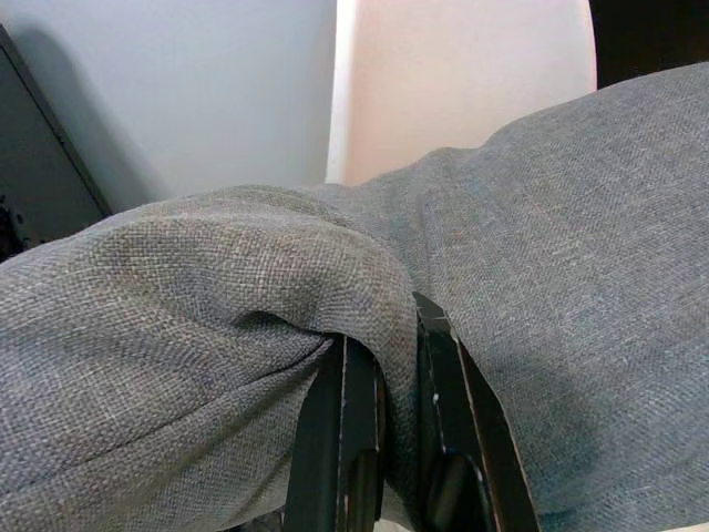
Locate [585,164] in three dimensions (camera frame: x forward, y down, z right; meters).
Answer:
(0.120, -0.027, 0.060)

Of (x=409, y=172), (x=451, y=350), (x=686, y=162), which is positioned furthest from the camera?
(x=409, y=172)

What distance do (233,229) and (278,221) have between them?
0.01m

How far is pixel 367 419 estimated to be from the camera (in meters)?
0.07

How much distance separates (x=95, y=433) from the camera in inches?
2.78

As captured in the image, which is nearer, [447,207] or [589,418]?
[589,418]

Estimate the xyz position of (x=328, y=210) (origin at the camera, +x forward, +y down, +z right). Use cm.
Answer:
(11.5, -1.4, -0.8)

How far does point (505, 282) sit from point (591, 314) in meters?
0.02

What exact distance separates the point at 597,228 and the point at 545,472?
2.19 inches

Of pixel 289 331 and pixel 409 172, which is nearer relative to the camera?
pixel 289 331

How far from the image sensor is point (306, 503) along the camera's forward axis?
0.06m

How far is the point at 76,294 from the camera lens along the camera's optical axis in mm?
75

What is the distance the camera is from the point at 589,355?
92 millimetres

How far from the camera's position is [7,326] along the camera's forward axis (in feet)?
0.24

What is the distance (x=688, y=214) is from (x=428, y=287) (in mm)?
62

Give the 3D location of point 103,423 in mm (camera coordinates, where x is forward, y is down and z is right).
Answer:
(71, 25, -40)

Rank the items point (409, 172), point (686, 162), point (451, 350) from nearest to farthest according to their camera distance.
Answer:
1. point (451, 350)
2. point (686, 162)
3. point (409, 172)

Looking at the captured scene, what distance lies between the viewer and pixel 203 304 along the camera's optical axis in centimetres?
8.3

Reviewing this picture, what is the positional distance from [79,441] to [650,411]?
0.10m

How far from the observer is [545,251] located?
10.6 cm

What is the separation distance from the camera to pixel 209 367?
0.270ft

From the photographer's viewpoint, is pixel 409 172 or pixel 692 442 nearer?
pixel 692 442

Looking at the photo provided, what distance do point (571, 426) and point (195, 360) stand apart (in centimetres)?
7.4
